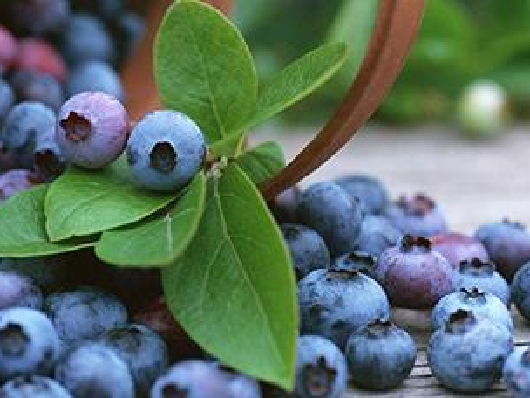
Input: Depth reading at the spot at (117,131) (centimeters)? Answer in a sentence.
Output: In camera coordinates, the spot at (117,131) has a depth of 35.6 centimeters.
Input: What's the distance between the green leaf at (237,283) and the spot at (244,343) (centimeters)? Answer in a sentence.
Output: Taking depth into account, the green leaf at (237,283) and the spot at (244,343) are 1.3 centimeters apart.
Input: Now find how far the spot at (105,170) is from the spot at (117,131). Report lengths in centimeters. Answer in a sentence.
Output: A straight line from the spot at (117,131) to the spot at (105,170) would be 0.9 centimeters long.
